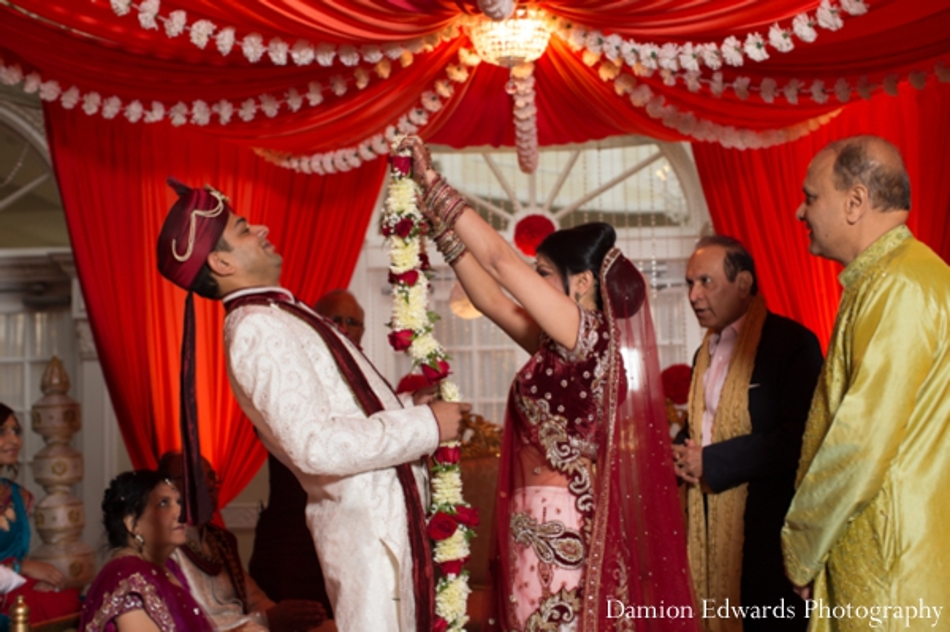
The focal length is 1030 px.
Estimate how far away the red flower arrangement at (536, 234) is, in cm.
617.2
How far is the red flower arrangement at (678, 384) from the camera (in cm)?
524.2
